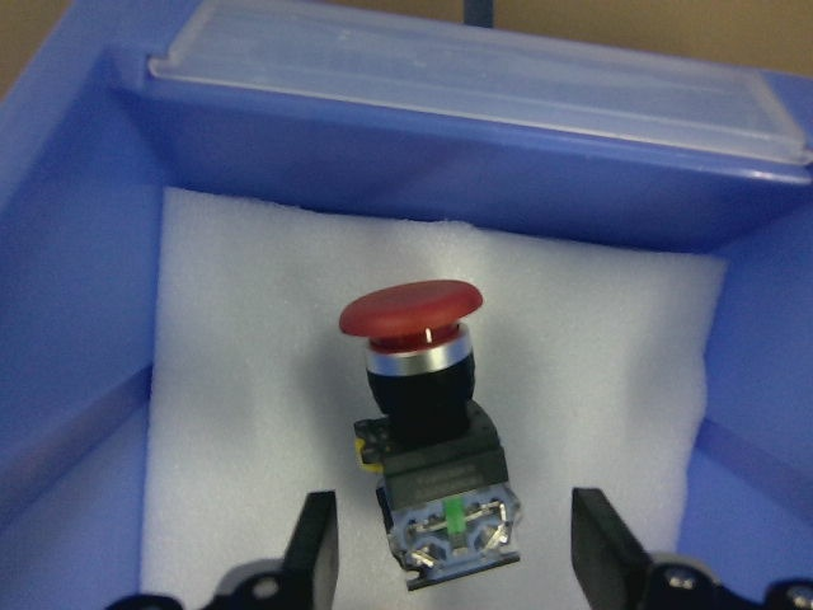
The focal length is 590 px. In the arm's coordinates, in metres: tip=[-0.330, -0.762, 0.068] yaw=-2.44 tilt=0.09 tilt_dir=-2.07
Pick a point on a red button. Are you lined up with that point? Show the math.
Red button: at (404, 314)
Going straight down, the gripper lands at: (452, 517)
Offset right in the image ≈ -0.012 m
Offset up in the image ≈ 0.056 m
Image right, in the arm's axes = (cos(yaw), sin(yaw)) = (cos(-2.44), sin(-2.44)) = (-0.764, -0.645)
Image up, in the arm's axes = (-sin(yaw), cos(yaw)) = (0.645, -0.764)
Move = offset right × image right + offset up × image up = -0.012 × (-0.764, -0.645) + 0.056 × (0.645, -0.764) = (0.045, -0.035) m
Target = tip + move = (-0.330, -0.762) + (0.045, -0.035) = (-0.285, -0.797) m
Distance to move = √(0.045² + (-0.035)²) = 0.057 m
Lined up (within 0.02 m)? 0.057 ≥ 0.02, so no
